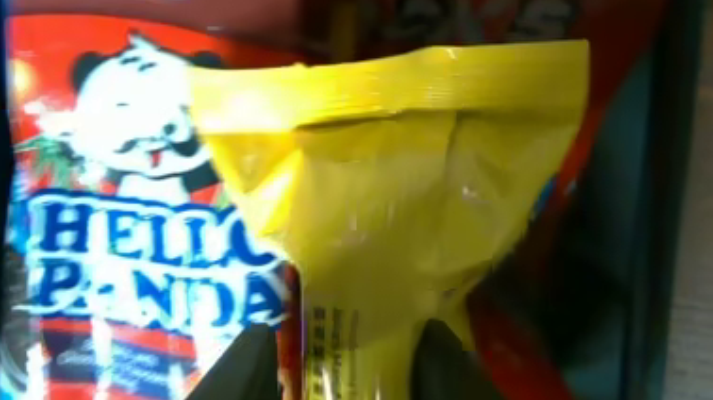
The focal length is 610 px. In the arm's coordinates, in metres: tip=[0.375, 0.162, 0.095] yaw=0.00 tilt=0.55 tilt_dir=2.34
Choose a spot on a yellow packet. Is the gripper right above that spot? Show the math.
Yellow packet: at (385, 157)
Where the gripper would land: (334, 369)
Error right in the picture ≈ 0.010 m
Error up in the picture ≈ 0.034 m
Picture right, in the arm's axes = (cos(yaw), sin(yaw)) = (cos(0.00), sin(0.00)) = (1.000, 0.000)
Picture up, in the arm's axes = (-sin(yaw), cos(yaw)) = (0.000, 1.000)
Move = error right × picture right + error up × picture up = 0.010 × (1.000, 0.000) + 0.034 × (0.000, 1.000) = (0.010, 0.034) m
New position = tip + move = (0.375, 0.162) + (0.010, 0.034) = (0.385, 0.196) m
Distance to move = √(0.010² + 0.034²) = 0.035 m
Lined up (within 0.02 m)? 0.035 ≥ 0.02, so no
